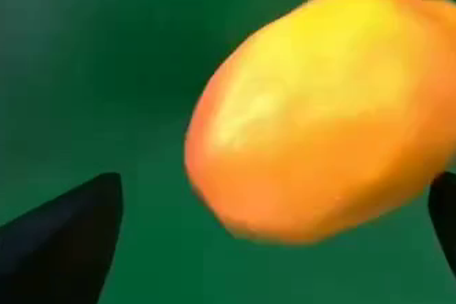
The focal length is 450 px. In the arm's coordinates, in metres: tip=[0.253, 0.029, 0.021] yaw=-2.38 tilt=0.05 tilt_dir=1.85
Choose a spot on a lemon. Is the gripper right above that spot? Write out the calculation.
Lemon: pixel (337, 110)
Where the gripper would land: (289, 200)
Error right in the image ≈ 0.008 m
Error up in the image ≈ 0.027 m
Image right, in the arm's axes = (cos(yaw), sin(yaw)) = (cos(-2.38), sin(-2.38)) = (-0.724, -0.690)
Image up, in the arm's axes = (-sin(yaw), cos(yaw)) = (0.690, -0.724)
Move = error right × image right + error up × image up = 0.008 × (-0.724, -0.690) + 0.027 × (0.690, -0.724) = (0.013, -0.025) m
Goal = tip + move = (0.253, 0.029) + (0.013, -0.025) = (0.266, 0.004) m
Length of the move = √(0.013² + (-0.025)²) = 0.028 m
Lined up (within 0.02 m)? 0.028 ≥ 0.02, so no
